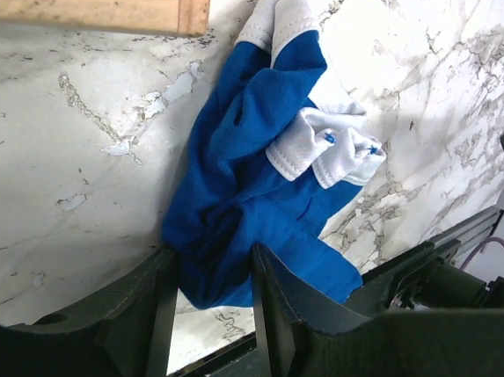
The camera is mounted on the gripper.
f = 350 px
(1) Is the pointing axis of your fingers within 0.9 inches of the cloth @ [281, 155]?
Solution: no
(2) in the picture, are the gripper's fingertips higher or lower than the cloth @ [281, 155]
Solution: lower
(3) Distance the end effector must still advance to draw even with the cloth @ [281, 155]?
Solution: ~1.2 centimetres
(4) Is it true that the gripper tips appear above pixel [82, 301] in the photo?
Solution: yes
